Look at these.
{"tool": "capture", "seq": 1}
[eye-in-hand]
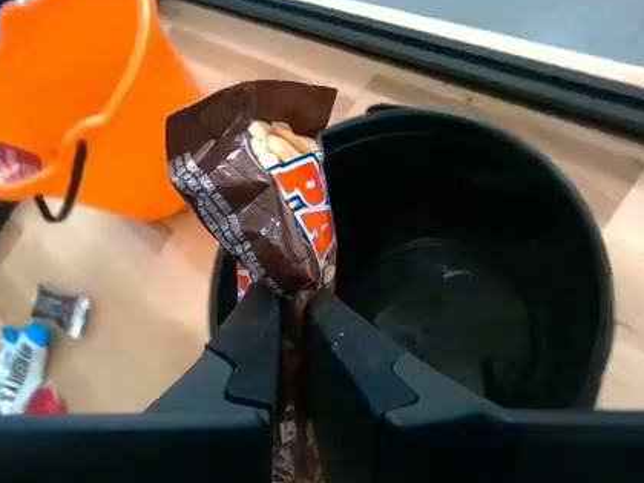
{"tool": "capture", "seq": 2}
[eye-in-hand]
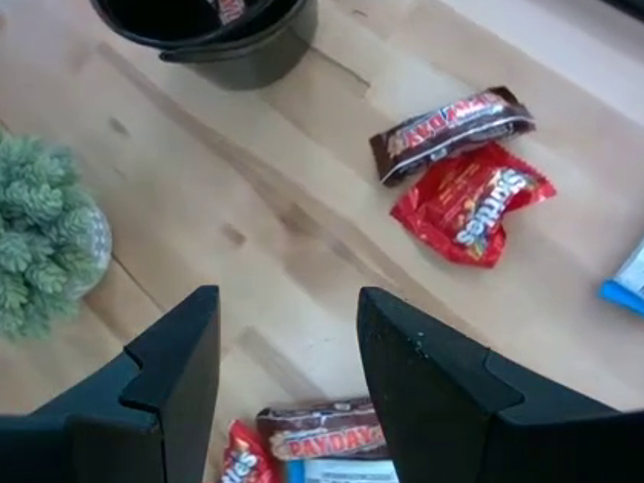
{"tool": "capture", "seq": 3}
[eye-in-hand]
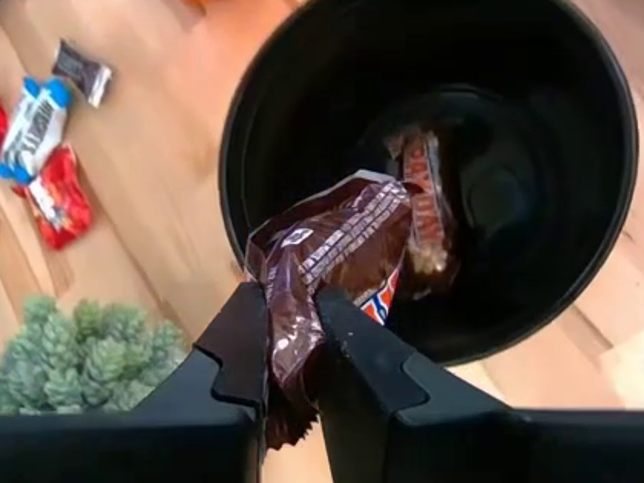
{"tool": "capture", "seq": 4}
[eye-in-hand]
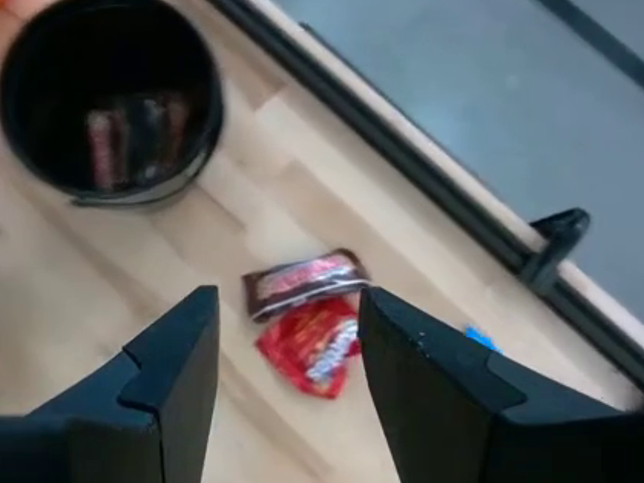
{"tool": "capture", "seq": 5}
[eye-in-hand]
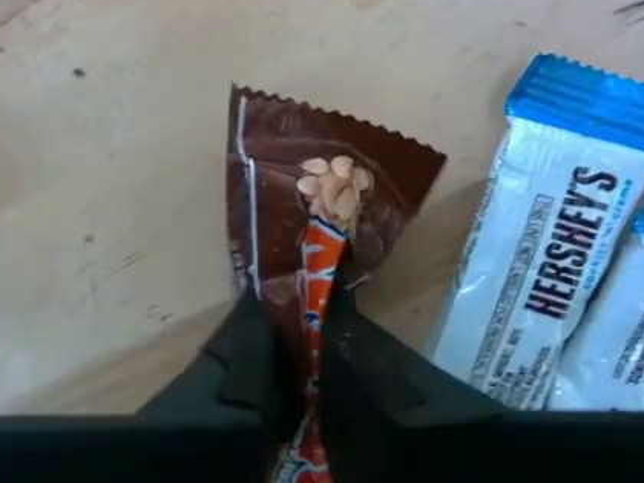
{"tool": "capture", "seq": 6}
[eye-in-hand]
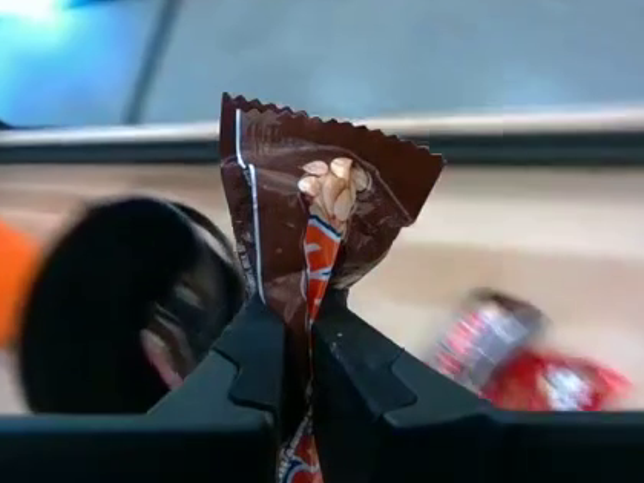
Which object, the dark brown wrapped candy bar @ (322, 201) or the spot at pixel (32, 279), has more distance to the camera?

The spot at pixel (32, 279).

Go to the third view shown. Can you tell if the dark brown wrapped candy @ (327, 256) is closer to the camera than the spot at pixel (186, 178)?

Yes.

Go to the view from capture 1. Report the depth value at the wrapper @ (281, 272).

The wrapper @ (281, 272) sits about 0.097 m away.

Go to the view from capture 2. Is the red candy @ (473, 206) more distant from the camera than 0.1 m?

Yes.

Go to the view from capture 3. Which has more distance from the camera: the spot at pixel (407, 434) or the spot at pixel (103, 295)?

The spot at pixel (103, 295) is farther.

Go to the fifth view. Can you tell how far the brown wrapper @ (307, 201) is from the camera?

Roughly 0.092 m from the viewpoint.

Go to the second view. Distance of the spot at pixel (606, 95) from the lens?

Roughly 0.337 m.

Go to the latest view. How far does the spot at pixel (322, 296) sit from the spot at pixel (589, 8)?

Best guess: 1.434 m.

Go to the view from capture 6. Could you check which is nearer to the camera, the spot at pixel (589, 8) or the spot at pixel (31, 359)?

The nearer one is the spot at pixel (31, 359).

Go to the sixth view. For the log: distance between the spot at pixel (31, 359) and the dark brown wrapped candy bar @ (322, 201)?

About 0.272 m, straight-line.

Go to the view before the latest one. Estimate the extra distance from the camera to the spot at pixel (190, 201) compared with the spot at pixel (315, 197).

The gap is 0.022 m.

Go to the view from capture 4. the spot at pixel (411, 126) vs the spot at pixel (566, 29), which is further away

The spot at pixel (566, 29), by depth.

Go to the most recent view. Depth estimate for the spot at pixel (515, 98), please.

Roughly 1.240 m.

